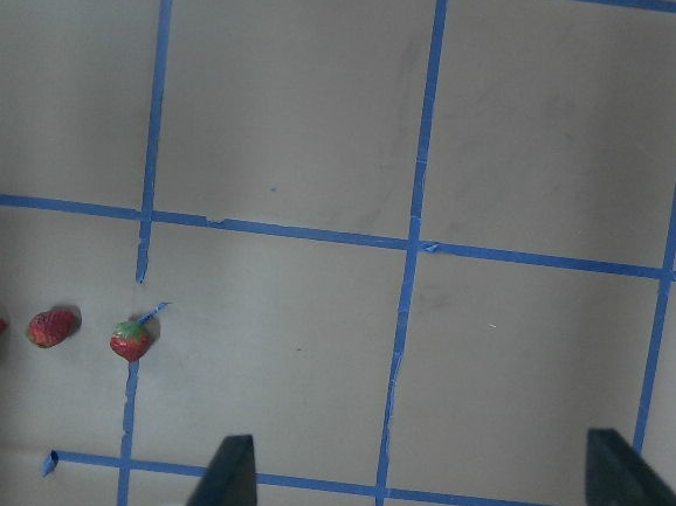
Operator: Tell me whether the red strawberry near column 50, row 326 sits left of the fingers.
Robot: Yes
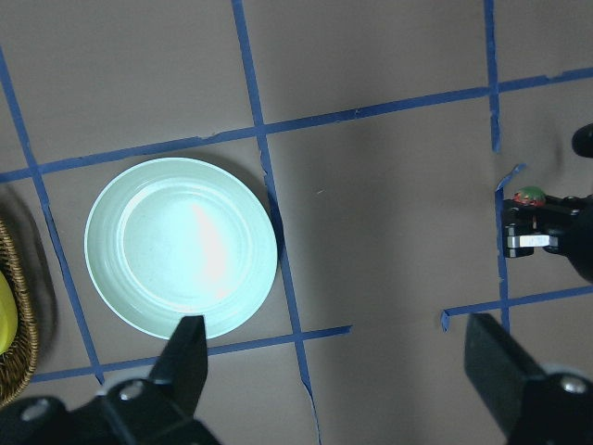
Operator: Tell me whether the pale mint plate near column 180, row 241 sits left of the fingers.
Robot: Yes
